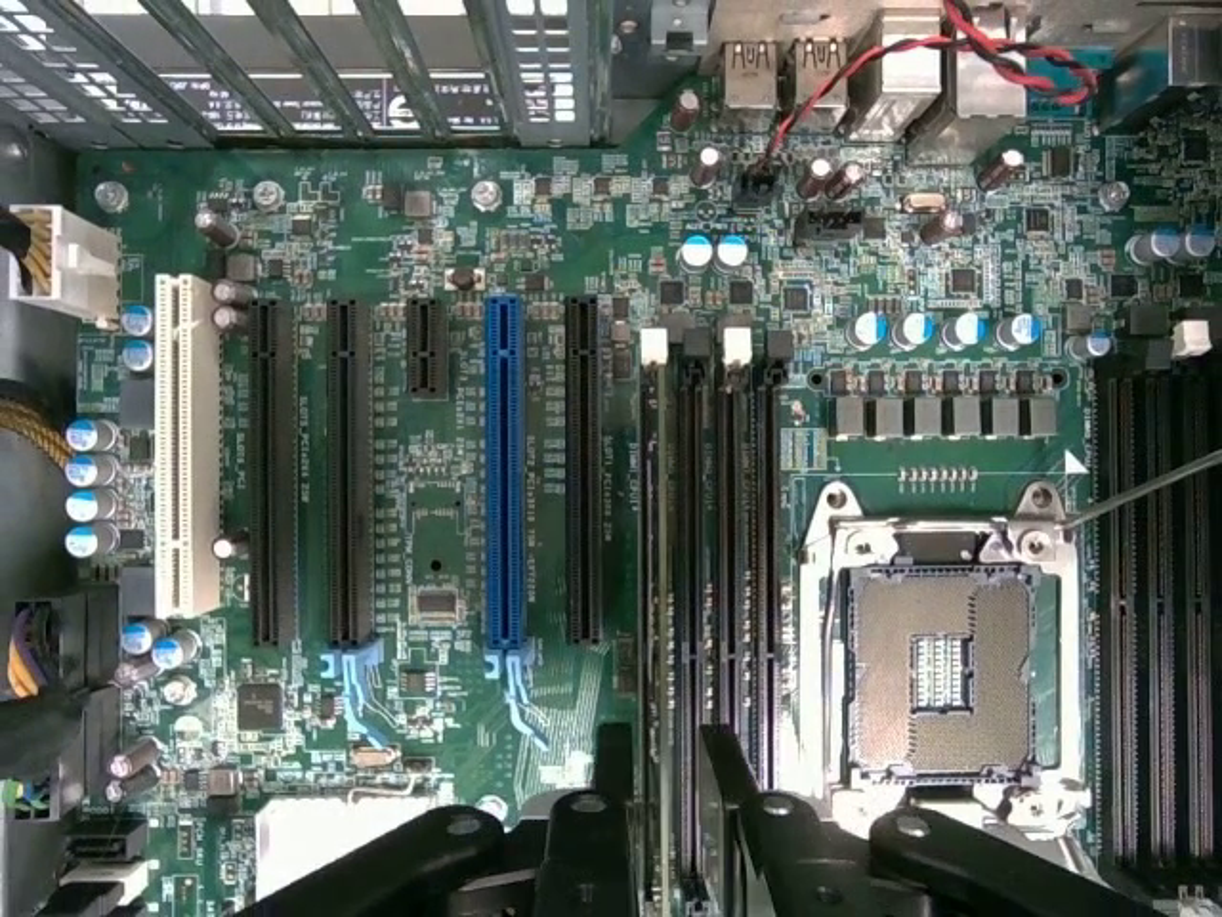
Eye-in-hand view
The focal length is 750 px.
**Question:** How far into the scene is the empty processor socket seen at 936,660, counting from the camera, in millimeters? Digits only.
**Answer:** 202

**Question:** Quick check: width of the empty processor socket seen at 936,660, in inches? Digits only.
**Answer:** 1.9

